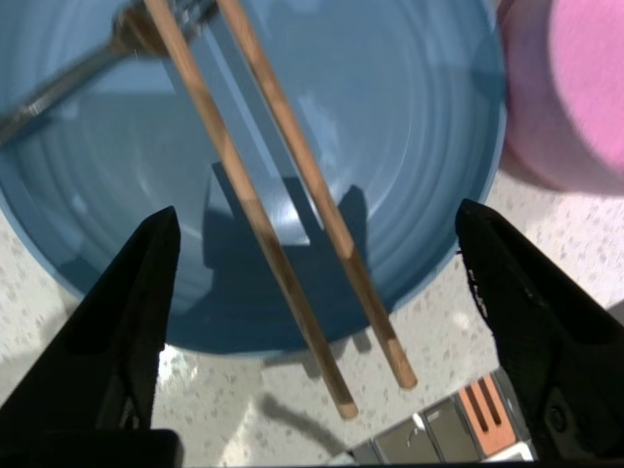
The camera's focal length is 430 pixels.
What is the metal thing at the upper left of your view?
It is a fork.
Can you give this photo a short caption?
Chopsticks and fork on blue plate
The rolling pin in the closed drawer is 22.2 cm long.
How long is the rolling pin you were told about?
22.2 cm
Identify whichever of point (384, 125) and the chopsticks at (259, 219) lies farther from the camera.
point (384, 125)
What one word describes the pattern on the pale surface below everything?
Speckled
